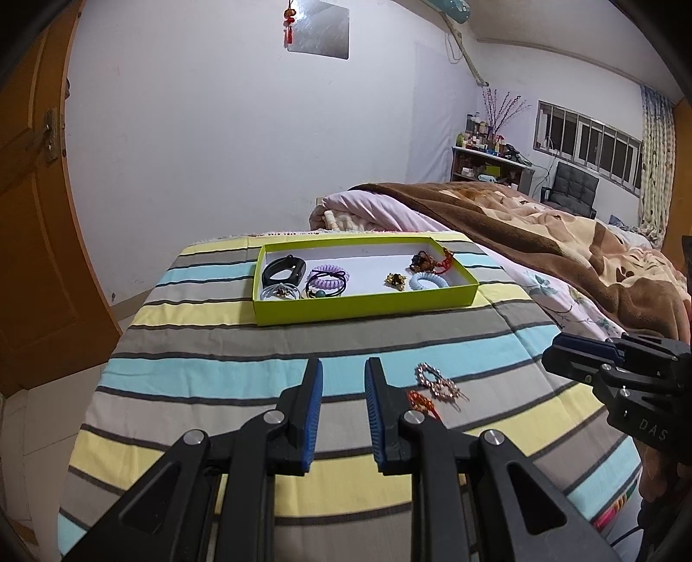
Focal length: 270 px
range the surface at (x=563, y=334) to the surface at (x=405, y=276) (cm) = 23
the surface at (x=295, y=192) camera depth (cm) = 136
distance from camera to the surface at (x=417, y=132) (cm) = 168
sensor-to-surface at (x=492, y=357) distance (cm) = 25
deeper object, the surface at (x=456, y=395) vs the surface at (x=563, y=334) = surface at (x=456, y=395)
